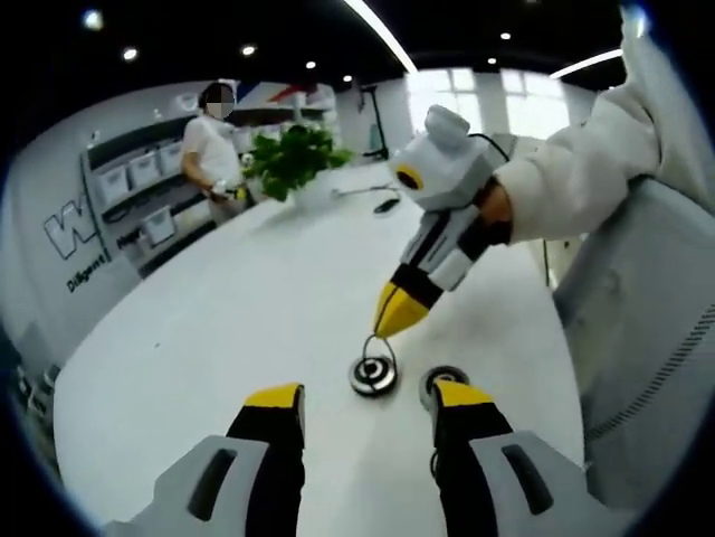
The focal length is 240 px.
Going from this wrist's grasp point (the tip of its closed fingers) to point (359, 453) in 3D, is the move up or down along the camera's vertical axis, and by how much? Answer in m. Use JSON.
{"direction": "down", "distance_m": 0.082}

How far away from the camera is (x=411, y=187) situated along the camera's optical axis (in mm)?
193

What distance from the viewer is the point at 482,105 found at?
3.341m

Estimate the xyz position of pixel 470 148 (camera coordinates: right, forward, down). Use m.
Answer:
(0.084, 0.155, -0.100)

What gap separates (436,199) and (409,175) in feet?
0.105

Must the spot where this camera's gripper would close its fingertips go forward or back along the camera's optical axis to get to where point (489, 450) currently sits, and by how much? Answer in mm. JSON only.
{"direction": "back", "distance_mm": 67}

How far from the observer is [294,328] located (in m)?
0.292

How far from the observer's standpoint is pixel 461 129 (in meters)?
0.144

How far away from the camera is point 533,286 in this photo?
264 millimetres

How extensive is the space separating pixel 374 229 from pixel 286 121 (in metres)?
3.520

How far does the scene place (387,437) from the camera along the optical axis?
6.18 inches

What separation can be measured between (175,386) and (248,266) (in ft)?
1.049

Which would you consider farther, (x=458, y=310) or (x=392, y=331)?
(x=458, y=310)

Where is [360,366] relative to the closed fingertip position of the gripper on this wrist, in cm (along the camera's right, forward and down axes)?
(-0.7, 8.8, 2.4)

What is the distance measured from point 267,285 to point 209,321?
4.94 inches

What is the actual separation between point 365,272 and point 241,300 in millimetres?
221

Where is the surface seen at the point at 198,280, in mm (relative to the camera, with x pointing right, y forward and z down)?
(-420, 496, 14)

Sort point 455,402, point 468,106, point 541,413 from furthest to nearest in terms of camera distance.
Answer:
point 468,106
point 541,413
point 455,402

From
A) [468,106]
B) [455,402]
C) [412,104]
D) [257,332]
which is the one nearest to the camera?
[455,402]

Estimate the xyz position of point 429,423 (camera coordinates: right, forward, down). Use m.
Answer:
(0.053, 0.161, 0.121)

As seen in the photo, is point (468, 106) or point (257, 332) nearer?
point (257, 332)

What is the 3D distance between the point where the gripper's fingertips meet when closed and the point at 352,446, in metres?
0.090

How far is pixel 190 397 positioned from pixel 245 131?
2.769 m

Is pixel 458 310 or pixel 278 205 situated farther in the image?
pixel 278 205

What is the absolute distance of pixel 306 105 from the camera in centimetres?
295.9

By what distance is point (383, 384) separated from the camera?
18.6 centimetres

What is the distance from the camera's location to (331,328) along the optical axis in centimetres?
28.1
